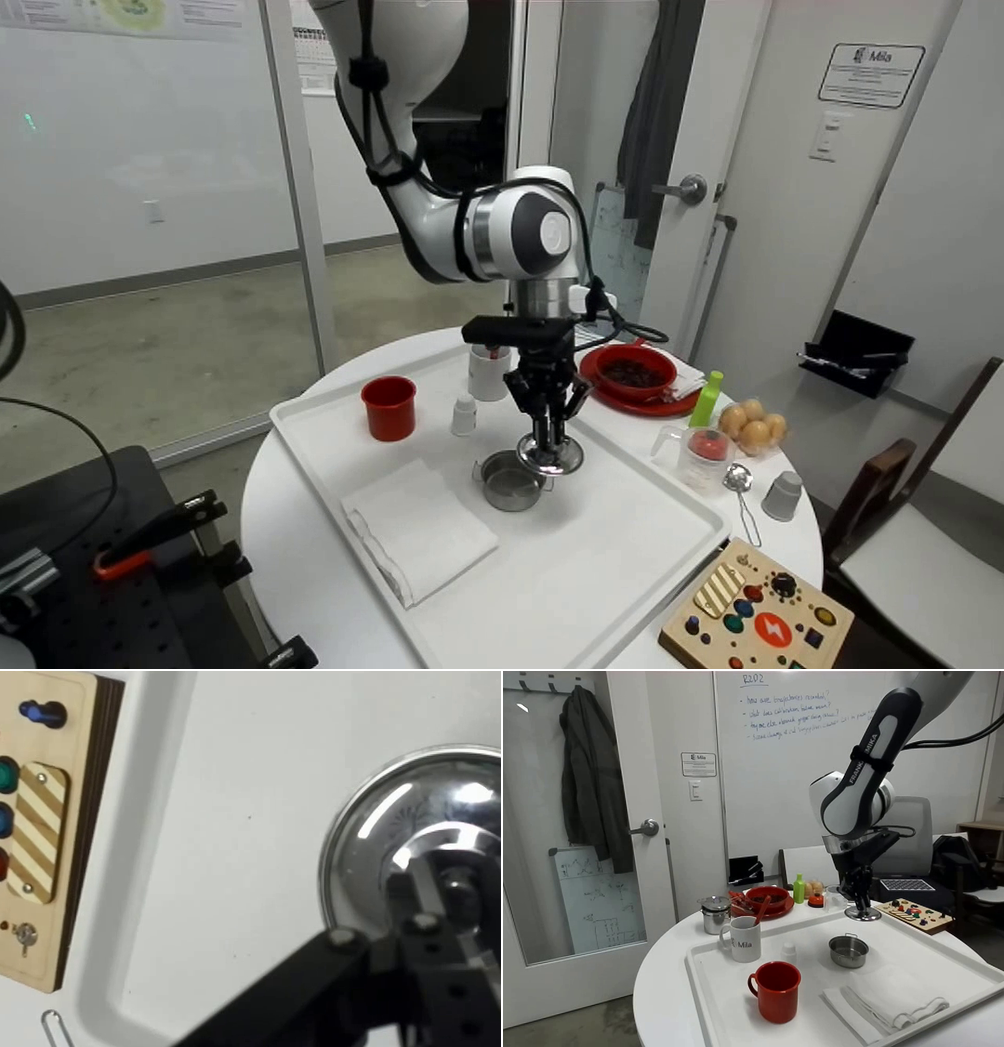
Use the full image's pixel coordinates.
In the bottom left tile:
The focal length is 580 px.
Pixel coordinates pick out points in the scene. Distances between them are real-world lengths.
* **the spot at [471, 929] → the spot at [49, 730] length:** 29 centimetres
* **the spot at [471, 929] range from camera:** 15 centimetres
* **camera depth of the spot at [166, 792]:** 36 centimetres
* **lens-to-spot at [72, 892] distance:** 38 centimetres
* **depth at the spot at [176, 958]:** 37 centimetres
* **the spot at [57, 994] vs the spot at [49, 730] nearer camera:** the spot at [49, 730]
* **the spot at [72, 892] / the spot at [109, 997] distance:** 7 centimetres
